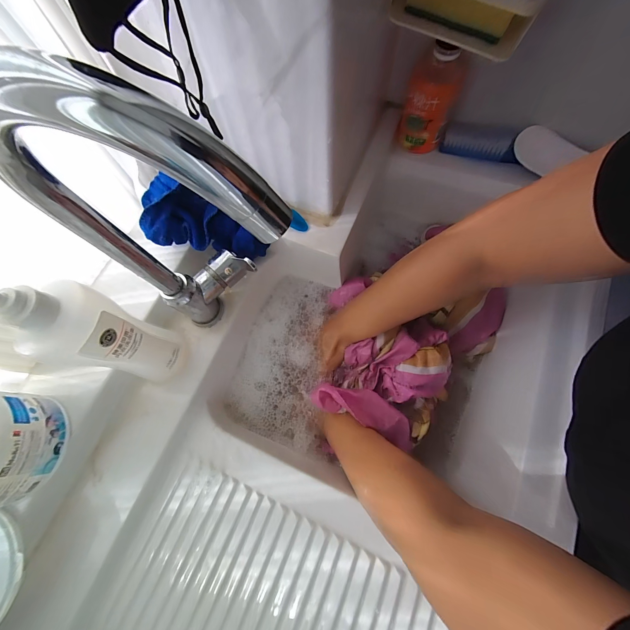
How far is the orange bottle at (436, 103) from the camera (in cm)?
38.0
